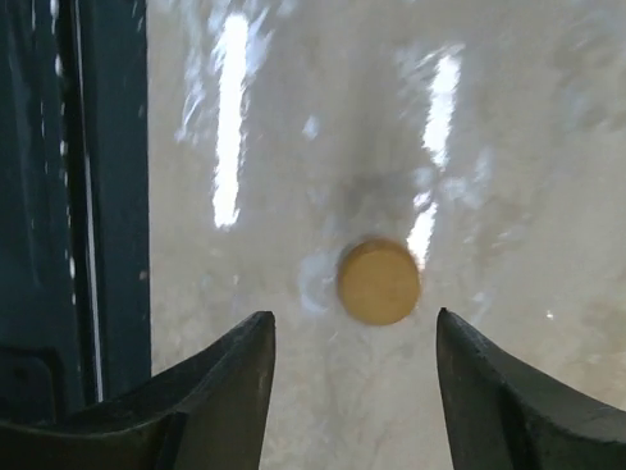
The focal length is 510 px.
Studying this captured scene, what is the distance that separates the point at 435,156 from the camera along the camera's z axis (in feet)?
0.734

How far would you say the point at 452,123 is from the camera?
0.719ft

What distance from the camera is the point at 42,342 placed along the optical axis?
0.853 ft

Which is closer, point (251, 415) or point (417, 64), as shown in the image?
point (251, 415)

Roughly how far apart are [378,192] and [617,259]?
121 millimetres

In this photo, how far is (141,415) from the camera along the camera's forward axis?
75 millimetres

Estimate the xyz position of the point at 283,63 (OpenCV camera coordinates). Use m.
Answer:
(-0.012, -0.072, 0.218)

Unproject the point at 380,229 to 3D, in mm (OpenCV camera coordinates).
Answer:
(32, -2, 235)

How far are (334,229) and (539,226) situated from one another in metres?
0.096

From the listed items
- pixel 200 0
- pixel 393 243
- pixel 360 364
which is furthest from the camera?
pixel 360 364

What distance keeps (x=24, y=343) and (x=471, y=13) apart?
259 millimetres

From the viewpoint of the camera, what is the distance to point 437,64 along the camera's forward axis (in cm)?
21.3

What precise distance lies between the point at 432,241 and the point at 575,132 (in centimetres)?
8.0

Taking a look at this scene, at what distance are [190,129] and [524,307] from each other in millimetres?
179

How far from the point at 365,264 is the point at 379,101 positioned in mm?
72

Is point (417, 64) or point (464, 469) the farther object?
point (417, 64)

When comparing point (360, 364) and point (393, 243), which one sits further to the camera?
point (360, 364)

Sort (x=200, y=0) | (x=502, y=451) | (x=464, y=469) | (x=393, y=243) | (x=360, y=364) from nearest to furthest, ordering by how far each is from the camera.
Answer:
(x=502, y=451) < (x=464, y=469) < (x=200, y=0) < (x=393, y=243) < (x=360, y=364)

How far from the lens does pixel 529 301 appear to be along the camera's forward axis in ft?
0.786

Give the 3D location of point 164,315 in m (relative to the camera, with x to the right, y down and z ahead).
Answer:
(-0.074, 0.040, 0.256)

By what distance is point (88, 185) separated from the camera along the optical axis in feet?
0.785

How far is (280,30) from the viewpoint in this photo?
21.4cm

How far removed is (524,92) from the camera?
213 millimetres
